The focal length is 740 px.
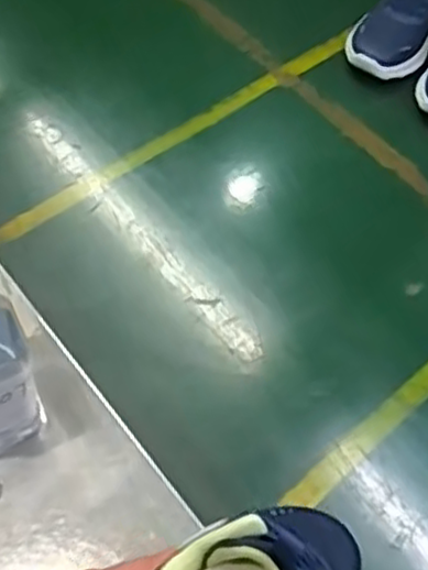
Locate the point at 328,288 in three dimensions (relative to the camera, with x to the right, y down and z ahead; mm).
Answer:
(103, 2, 670)

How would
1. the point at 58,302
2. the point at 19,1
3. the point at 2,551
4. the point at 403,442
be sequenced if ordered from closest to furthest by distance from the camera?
the point at 2,551
the point at 403,442
the point at 58,302
the point at 19,1

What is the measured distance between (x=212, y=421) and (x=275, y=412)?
5.3 cm

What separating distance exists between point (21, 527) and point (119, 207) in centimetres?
29.5

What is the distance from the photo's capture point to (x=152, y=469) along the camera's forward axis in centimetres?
57.2

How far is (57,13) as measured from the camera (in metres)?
0.858

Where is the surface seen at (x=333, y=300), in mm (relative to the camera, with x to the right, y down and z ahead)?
(107, 13, 667)

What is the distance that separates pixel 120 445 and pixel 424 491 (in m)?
0.232

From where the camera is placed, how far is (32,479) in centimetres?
56.3

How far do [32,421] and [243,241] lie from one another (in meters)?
0.242

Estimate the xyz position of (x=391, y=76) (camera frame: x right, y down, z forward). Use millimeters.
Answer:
(193, -226, 780)

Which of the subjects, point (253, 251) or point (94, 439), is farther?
point (253, 251)

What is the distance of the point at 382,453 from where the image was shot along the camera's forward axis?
1.972 feet

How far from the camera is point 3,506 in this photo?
1.823ft

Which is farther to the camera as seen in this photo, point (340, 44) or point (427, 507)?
point (340, 44)

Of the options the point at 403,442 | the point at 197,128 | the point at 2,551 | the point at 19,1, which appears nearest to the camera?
the point at 2,551

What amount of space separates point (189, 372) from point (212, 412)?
38 millimetres

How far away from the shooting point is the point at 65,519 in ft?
1.818

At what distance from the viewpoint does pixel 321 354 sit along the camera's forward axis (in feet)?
2.144

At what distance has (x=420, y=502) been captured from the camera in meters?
0.584

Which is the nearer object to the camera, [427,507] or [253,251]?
[427,507]

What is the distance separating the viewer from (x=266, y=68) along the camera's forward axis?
814mm
